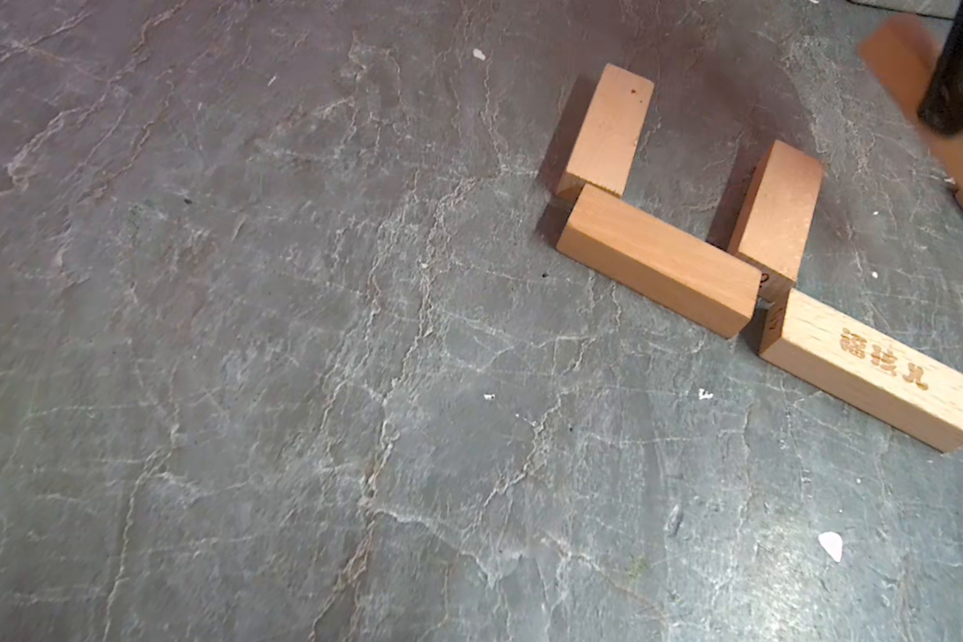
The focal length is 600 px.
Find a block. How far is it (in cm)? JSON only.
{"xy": [626, 243], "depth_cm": 22.8}
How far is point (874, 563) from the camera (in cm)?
19.8
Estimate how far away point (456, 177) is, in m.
0.248
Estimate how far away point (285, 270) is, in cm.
21.2
